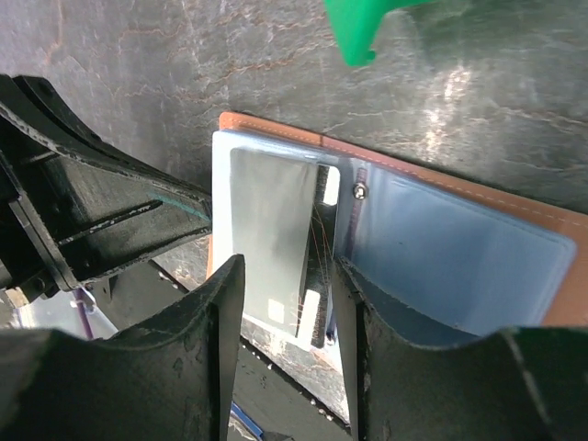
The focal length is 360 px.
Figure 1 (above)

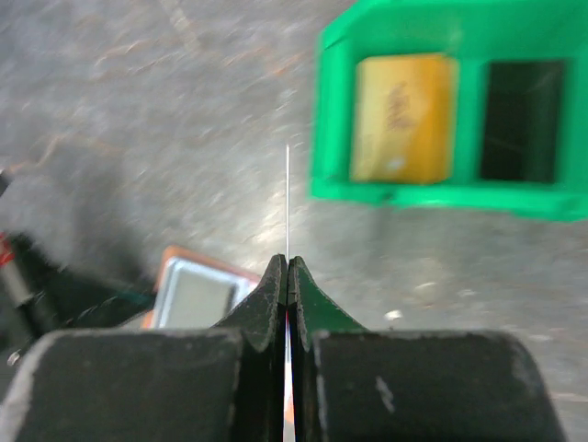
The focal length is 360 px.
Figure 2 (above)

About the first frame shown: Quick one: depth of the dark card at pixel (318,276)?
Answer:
~6.0 inches.
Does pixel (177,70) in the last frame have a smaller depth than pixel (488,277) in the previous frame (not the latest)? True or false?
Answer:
False.
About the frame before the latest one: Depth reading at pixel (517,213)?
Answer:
~4.2 inches.
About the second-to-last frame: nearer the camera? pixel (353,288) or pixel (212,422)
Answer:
Pixel (212,422).
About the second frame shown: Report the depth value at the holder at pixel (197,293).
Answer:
~12.6 inches.
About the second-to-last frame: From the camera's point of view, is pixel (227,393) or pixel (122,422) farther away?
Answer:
Pixel (227,393).
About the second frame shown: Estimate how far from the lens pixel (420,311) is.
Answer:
~10.8 inches.
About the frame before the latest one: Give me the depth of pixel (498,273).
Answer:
~4.5 inches.
